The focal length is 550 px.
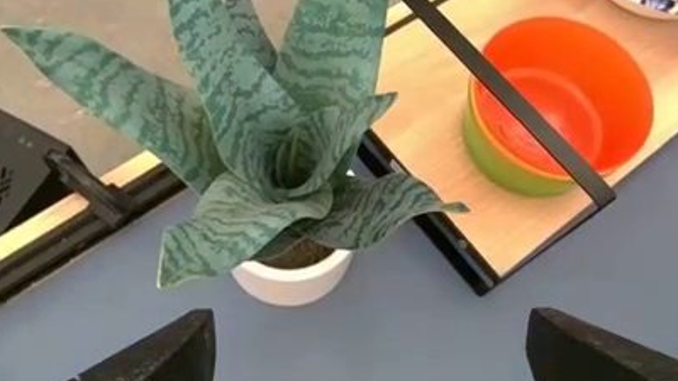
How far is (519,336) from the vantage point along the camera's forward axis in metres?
0.408

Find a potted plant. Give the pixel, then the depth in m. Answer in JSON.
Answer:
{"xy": [285, 183], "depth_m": 0.297}

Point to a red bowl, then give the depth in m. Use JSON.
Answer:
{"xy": [560, 90], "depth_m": 0.412}

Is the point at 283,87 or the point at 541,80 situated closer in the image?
the point at 283,87

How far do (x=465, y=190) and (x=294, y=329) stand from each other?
161mm

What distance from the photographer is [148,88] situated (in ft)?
0.840

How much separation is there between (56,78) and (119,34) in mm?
1474

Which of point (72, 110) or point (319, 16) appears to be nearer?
point (319, 16)

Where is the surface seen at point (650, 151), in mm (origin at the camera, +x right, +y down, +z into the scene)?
(247, -30, 446)

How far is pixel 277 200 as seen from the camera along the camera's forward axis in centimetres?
27.5

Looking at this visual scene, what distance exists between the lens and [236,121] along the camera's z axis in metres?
0.253

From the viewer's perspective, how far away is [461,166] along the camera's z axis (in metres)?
0.414

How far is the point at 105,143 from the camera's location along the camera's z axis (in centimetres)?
137.3

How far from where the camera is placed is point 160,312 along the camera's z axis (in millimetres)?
385

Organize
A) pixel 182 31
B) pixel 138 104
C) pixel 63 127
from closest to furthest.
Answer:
pixel 182 31, pixel 138 104, pixel 63 127

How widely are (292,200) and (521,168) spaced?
0.177 meters

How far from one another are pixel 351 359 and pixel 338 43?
225mm

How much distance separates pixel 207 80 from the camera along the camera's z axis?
228 millimetres

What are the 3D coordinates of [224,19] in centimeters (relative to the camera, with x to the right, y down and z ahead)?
(-4.7, -7.0, 23.0)
